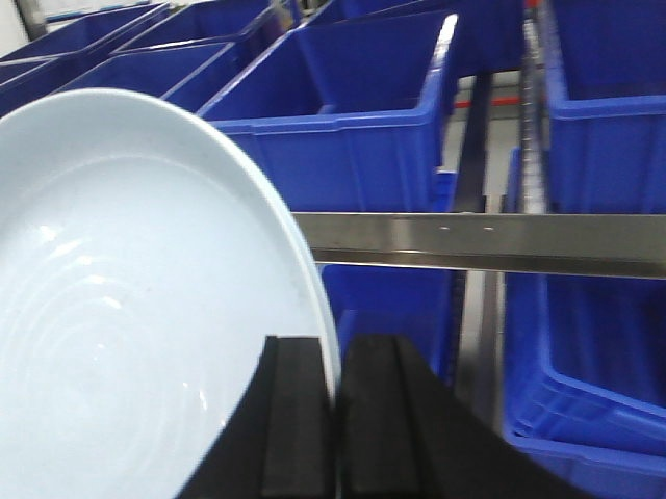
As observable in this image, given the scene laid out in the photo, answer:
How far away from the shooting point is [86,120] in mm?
156

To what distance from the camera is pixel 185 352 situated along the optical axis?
0.157 m

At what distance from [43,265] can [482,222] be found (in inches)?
23.52

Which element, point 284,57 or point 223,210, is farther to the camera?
point 284,57

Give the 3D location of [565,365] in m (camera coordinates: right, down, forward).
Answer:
(0.453, 0.258, 1.008)

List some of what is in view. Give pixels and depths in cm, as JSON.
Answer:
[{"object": "plate", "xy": [136, 301], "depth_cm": 16.4}]

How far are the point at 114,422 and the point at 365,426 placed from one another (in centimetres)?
10.9

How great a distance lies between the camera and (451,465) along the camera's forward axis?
0.070 m

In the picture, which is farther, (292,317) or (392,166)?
(392,166)

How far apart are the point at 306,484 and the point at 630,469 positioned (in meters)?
0.845

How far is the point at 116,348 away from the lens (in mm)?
166

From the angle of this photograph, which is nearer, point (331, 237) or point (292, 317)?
point (292, 317)

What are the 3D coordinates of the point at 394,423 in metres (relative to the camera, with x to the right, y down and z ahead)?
(0.011, 0.032, 0.087)

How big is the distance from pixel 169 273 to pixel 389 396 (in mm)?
91

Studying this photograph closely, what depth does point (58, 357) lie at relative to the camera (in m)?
0.172

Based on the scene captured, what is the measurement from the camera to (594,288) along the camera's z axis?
1.130 meters

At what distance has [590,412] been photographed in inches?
29.00

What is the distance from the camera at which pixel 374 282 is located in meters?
1.258
